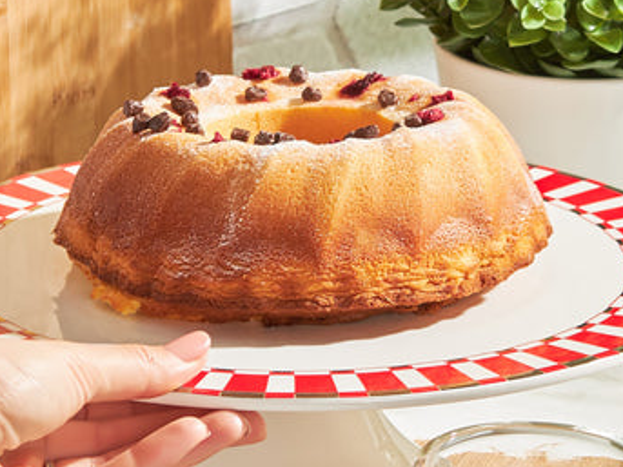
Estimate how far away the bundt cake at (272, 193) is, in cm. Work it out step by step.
Edges: (53, 230), (552, 230)
Real size ≈ 20.0 cm
Size in pixels = 552 - 53 = 499 px
Focal length ≈ 3210 px
Depth = focal length * real size / size in pixels = 3210 * 20.0 / 499 = 128.7 cm
